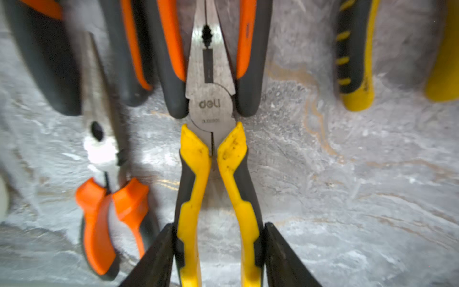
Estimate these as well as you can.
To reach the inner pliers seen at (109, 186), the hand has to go left.
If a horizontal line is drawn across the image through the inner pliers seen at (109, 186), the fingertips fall below it.
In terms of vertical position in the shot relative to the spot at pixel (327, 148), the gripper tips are further down.
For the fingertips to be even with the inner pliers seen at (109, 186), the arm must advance 0.015 metres.
